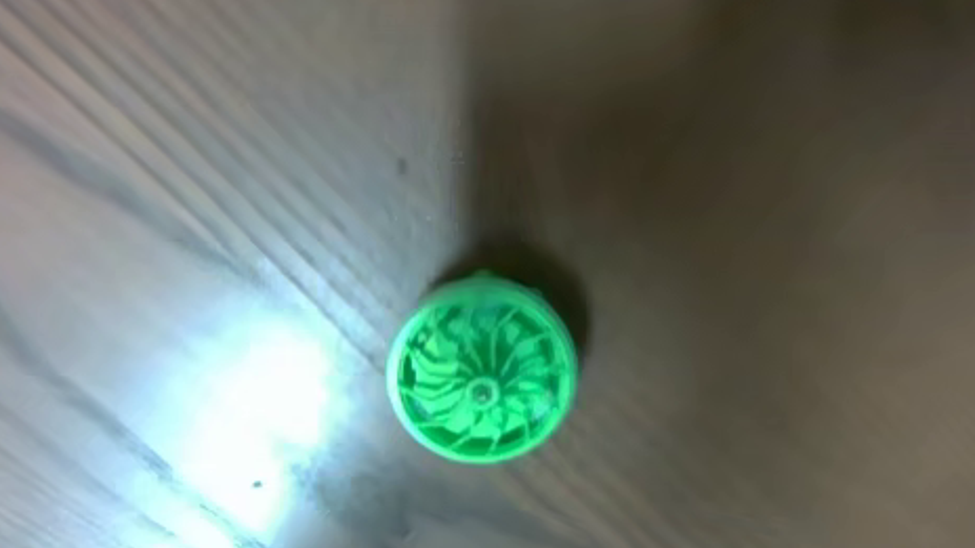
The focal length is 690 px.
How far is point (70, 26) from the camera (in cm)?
17.8
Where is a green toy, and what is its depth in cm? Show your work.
Pixel: (484, 364)
Opposite edges: (428, 446), (541, 296)
Apparent size = √((541 − 428)² + (446 − 296)²) = 188 px
Physical size ≈ 5.2 cm
Depth = focal length × physical size ÷ apparent size = 690 × 5.2 ÷ 188 = 19.1 cm
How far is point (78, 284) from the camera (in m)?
0.20
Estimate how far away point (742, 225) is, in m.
0.20
